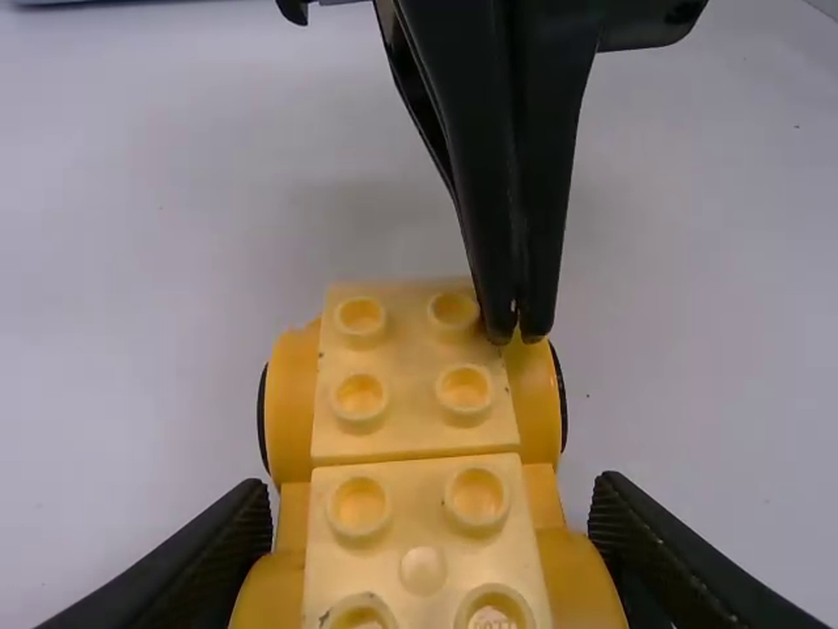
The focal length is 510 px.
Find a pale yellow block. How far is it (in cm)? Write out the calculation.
Location: (411, 537)
Endpoints: (308, 541), (536, 541)
Size in pixels = 536 - 308 = 228 px
Actual size ~ 3.2 cm
Distance from the camera = focal length * actual size / size in pixels = 510 * 3.2 / 228 = 7.2 cm
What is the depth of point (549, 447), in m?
0.095
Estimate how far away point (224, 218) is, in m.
0.181
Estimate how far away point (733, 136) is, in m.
0.207
